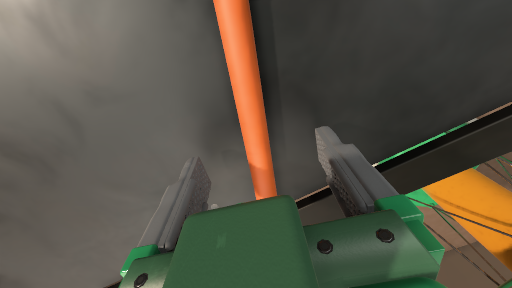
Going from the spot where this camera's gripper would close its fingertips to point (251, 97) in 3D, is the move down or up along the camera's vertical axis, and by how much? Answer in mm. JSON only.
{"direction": "up", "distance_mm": 41}

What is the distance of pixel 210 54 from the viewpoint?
139 mm

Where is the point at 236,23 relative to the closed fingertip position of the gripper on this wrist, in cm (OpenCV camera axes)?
(-1.4, -7.8, -4.4)

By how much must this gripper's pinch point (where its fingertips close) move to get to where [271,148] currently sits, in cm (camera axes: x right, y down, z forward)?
(1.1, -0.7, 2.0)

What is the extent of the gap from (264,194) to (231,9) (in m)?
0.136

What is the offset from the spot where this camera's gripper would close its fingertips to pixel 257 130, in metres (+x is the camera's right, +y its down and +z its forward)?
(-0.002, -0.020, -0.011)

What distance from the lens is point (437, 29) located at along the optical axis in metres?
0.136

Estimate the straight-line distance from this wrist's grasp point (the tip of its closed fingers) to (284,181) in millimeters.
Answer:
52

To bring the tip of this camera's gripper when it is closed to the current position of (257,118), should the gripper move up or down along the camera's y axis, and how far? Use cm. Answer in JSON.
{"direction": "up", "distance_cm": 2.8}

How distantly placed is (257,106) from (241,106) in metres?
0.011

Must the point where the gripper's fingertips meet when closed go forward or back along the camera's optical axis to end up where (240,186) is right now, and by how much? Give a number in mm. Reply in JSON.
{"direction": "forward", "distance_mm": 40}

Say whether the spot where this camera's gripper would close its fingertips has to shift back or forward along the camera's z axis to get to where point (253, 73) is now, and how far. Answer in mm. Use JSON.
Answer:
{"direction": "back", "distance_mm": 28}

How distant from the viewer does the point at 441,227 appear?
1502 millimetres

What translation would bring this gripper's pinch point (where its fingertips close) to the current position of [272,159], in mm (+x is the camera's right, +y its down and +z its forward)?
(12, 3, 25)

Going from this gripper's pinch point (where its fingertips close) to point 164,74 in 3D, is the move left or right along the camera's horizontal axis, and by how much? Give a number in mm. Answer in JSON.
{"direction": "left", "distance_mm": 68}

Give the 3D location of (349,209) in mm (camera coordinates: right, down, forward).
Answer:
(48, 34, 105)

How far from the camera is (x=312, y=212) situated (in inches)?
7.92

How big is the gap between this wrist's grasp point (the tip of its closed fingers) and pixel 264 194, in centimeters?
3.9

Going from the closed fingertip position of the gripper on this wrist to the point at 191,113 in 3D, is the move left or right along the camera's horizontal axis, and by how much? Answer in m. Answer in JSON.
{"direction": "left", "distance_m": 0.053}
